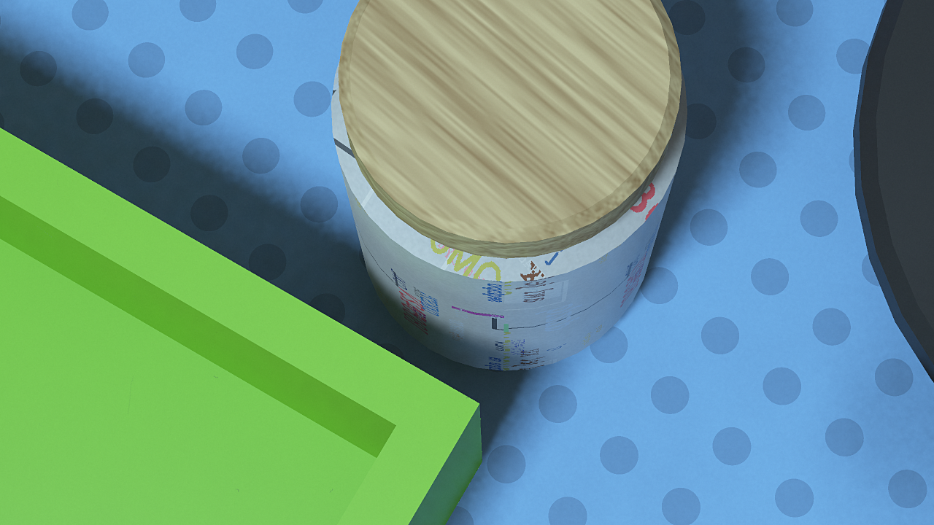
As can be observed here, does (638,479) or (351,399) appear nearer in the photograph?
(351,399)

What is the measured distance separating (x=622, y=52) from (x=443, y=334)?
0.091m

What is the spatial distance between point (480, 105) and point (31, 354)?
0.473ft

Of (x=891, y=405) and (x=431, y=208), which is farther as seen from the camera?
(x=891, y=405)

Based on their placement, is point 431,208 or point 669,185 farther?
point 669,185

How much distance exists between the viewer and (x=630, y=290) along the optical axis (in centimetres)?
44.0

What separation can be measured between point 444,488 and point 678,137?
80 mm

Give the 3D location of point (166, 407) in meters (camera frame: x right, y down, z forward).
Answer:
(-0.061, 0.029, 0.460)

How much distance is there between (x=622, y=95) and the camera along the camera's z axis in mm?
361

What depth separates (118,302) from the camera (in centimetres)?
45.6

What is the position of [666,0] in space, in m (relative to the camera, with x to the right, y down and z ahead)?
(0.042, -0.056, 0.481)

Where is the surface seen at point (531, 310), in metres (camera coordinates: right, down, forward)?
(0.011, 0.008, 0.399)

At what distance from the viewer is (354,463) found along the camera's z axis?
457 millimetres

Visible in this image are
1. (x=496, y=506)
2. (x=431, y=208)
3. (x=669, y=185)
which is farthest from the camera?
(x=496, y=506)

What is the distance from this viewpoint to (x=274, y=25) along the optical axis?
0.481 meters

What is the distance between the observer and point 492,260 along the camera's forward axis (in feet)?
1.223

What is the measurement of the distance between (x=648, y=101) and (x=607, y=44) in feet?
0.038

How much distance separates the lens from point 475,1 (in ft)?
1.196

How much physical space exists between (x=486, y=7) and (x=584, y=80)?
20 mm

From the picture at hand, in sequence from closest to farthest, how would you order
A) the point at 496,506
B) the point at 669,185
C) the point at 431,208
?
the point at 431,208, the point at 669,185, the point at 496,506

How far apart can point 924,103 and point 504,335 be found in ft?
0.347

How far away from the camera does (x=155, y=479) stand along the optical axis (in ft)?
1.500

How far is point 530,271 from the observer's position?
1.227 feet
